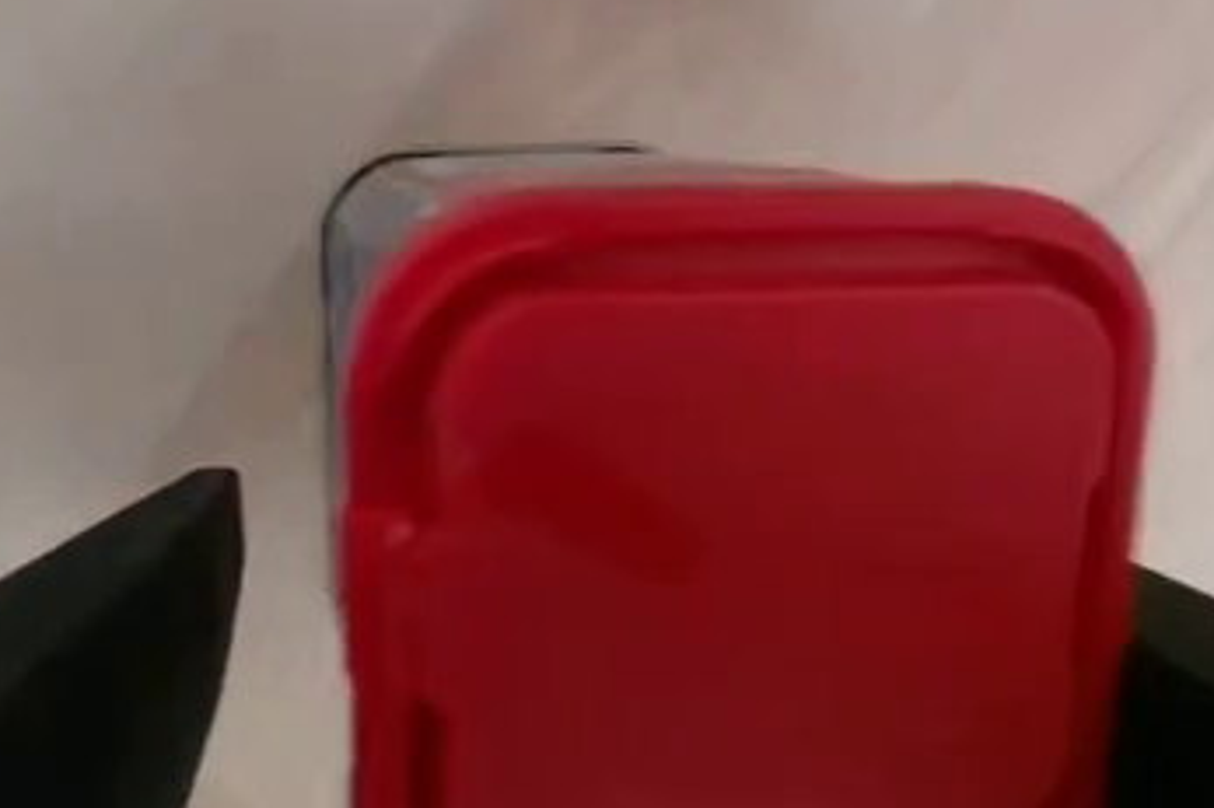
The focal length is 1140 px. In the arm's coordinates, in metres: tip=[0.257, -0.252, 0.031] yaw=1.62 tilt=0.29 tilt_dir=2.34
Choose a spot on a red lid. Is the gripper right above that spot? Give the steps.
Red lid: pixel (732, 564)
Spot straight below the gripper: (562, 529)
Gap right in the image: about -0.004 m
Gap up in the image: about 0.013 m (measured parallel to the ground, though from here the point appears below the landing spot)
Image right, in the arm's axes = (cos(yaw), sin(yaw)) = (cos(1.62), sin(1.62)) = (-0.049, 0.999)
Image up, in the arm's axes = (-sin(yaw), cos(yaw)) = (-0.999, -0.049)
Move = gap right * image right + gap up * image up = -0.004 * (-0.049, 0.999) + 0.013 * (-0.999, -0.049) = (-0.013, -0.005) m
Target = tip + move = (0.257, -0.252) + (-0.013, -0.005) = (0.244, -0.257) m
Length of the move = sqrt((-0.013)^2 + (-0.005)^2) = 0.014 m
Lined up (within 0.02 m)? 0.014 < 0.02, so yes
